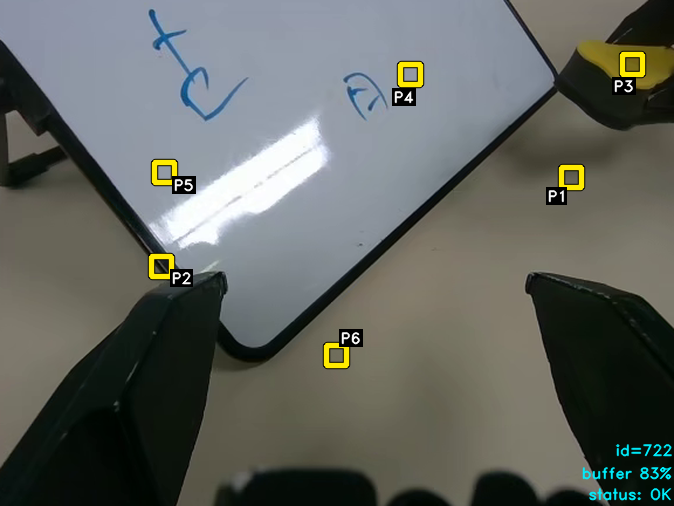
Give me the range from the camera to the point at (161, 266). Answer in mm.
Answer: Approximately 154 mm.
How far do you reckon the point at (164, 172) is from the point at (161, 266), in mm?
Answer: Approximately 33 mm.
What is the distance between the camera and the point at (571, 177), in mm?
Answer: Approximately 253 mm.
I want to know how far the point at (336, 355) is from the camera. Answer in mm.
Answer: Approximately 178 mm.
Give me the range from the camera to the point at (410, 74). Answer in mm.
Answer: Approximately 230 mm.
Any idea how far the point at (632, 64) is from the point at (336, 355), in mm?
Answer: Approximately 167 mm.
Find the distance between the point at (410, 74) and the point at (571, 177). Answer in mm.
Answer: Approximately 107 mm.
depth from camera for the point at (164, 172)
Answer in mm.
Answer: Approximately 159 mm.
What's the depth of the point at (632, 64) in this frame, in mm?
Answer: Approximately 183 mm.
